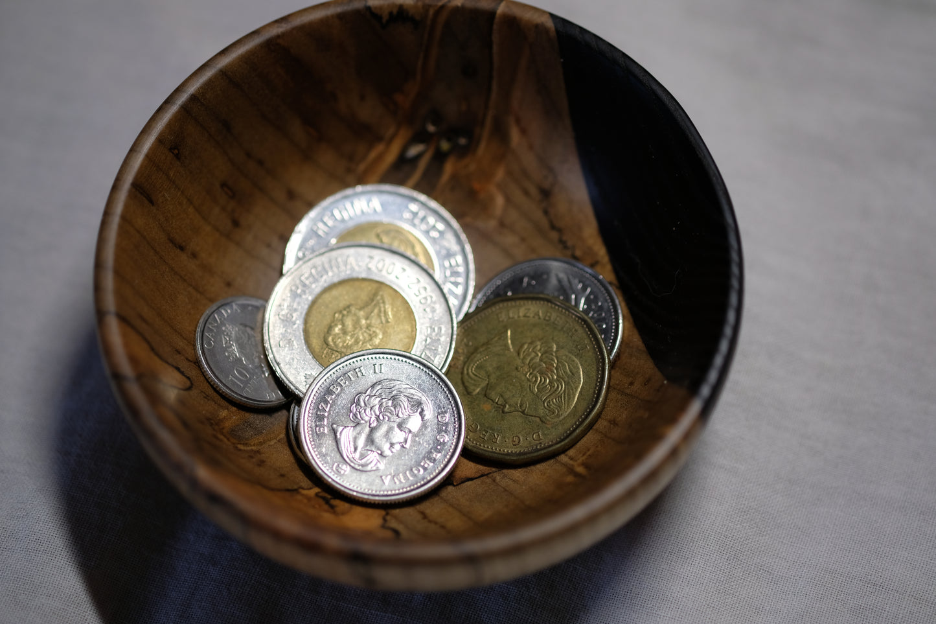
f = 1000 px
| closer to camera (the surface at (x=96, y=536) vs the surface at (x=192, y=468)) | The surface at (x=192, y=468). |
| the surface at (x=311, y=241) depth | 6.5 inches. |
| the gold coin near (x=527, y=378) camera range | 6.0 inches. |
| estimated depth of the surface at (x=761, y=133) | 7.8 inches. |
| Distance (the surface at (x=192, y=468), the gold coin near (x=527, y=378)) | 2.2 inches. |
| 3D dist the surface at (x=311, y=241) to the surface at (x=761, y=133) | 3.7 inches. |
